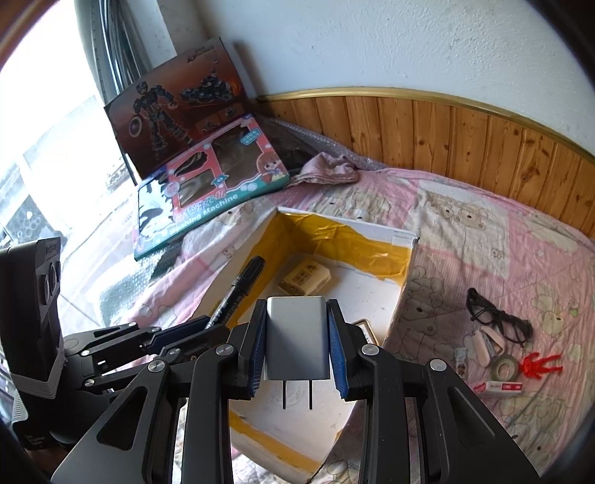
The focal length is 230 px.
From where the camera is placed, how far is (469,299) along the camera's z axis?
260 mm

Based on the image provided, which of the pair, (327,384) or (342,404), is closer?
(342,404)

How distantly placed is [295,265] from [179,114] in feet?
1.999

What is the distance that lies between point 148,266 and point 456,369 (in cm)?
68.1

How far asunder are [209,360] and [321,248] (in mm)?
329

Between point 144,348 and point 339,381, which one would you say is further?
point 144,348

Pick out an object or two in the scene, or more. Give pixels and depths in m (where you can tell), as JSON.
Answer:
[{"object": "grey plug adapter", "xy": [296, 335], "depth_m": 0.101}, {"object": "tape roll", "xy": [503, 365]}]

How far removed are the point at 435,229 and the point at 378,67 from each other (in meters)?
0.391

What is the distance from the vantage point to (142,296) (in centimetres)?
45.4

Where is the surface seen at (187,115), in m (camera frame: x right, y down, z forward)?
(-0.340, -0.420, 0.590)

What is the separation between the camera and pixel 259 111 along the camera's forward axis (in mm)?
701

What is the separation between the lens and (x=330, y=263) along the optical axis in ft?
1.336

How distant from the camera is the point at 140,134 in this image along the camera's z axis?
1.834 ft

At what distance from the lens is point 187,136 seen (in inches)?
24.72

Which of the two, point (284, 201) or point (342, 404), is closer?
point (342, 404)

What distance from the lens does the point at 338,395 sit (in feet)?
0.853

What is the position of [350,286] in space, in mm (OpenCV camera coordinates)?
(94, 66, 374)

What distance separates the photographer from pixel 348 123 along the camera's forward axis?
1.815 feet
